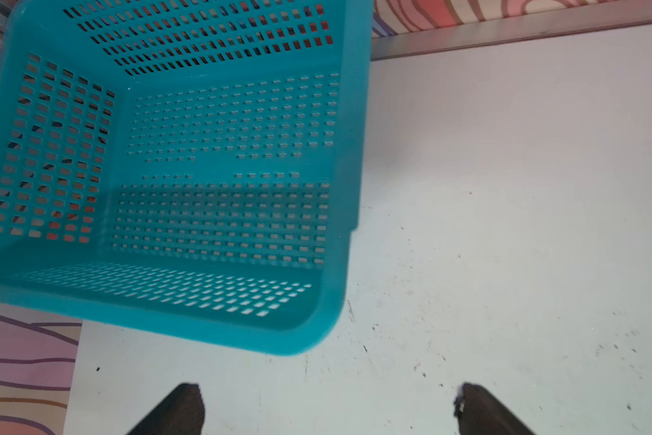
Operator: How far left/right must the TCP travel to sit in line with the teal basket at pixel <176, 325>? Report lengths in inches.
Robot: 3 inches left, more or less.
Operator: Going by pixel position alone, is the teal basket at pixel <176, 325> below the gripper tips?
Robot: No.
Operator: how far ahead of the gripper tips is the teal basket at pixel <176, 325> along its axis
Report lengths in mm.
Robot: 76 millimeters from the fingertips.
